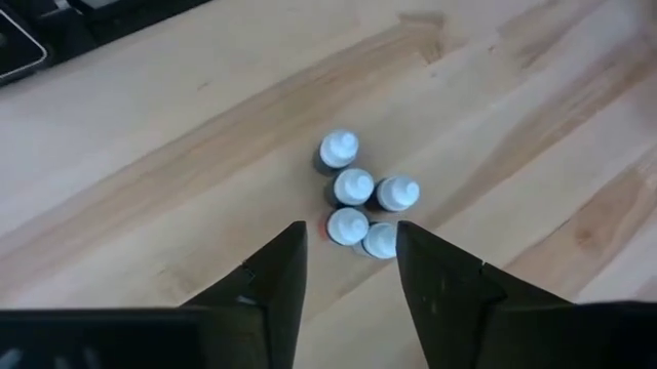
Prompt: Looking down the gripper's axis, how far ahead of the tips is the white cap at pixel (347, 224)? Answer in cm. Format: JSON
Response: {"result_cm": 4.1}

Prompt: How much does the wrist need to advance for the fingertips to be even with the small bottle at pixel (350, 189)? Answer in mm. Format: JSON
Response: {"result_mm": 50}

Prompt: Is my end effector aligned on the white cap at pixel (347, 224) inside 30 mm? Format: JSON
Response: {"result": true}

